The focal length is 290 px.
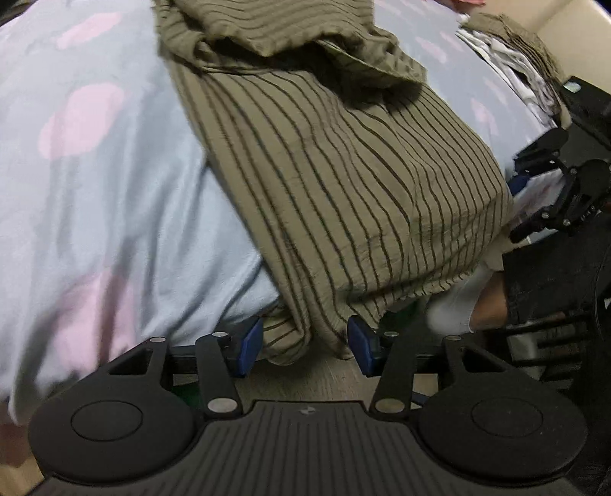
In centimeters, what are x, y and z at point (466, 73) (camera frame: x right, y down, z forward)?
(25.4, -29.3, 33.6)

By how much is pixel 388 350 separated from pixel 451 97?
1.050 ft

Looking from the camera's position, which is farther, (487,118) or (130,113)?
(487,118)

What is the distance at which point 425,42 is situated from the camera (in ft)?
1.05

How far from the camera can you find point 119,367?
6.8 centimetres

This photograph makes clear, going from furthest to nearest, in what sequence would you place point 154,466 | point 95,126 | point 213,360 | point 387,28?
point 387,28, point 95,126, point 213,360, point 154,466

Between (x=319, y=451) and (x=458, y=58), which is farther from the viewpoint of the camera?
(x=458, y=58)

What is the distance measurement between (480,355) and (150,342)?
11.2 cm

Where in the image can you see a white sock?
(458,305)

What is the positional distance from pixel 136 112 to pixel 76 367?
138mm

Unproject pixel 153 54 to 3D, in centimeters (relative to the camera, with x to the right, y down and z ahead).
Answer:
(-11.4, -14.8, 14.7)

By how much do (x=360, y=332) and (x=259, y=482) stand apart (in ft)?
0.26

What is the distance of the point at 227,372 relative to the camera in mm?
75

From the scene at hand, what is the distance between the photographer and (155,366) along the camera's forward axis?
0.07 meters

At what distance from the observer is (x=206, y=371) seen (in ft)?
0.24

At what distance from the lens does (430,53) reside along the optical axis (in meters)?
0.31

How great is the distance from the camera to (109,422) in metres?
0.04

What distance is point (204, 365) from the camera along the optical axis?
78 mm
